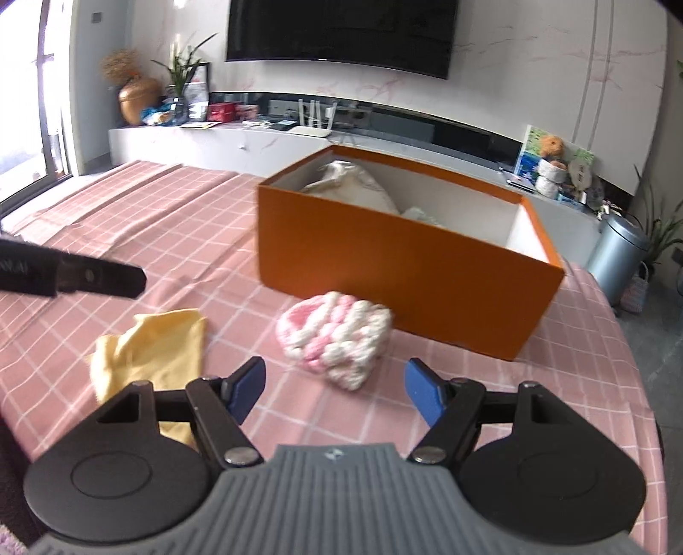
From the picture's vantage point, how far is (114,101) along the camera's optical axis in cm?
168.8

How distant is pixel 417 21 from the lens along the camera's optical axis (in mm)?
1036

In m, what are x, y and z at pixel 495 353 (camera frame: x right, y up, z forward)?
(0.163, -0.068, 0.296)

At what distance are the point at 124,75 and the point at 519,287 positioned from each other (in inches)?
102.09

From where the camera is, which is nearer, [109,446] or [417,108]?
[109,446]

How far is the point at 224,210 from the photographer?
492 mm

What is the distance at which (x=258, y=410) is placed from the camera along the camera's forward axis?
0.765ft

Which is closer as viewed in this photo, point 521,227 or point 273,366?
point 273,366

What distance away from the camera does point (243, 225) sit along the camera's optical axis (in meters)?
0.46

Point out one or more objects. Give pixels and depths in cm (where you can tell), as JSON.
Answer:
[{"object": "pink-and-white knitted ball", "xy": [335, 337], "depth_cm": 25.4}, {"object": "yellow cloth", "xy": [158, 354], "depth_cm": 25.5}, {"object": "open orange box", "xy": [397, 273], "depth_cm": 28.3}, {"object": "grey bin", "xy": [619, 260]}, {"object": "white TV bench", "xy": [214, 140], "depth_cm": 156.0}, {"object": "tablecloth", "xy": [192, 221], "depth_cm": 45.5}]

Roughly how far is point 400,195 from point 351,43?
1.27 m

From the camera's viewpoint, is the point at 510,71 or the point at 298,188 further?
the point at 510,71

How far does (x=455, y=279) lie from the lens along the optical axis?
0.873ft

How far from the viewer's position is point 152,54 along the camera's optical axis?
61.10 inches

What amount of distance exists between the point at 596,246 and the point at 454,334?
1.36 metres

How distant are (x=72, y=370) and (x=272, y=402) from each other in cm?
20.4

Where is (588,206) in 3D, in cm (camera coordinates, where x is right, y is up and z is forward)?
(127.9, 41.2, 121.8)

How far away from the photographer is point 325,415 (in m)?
0.24
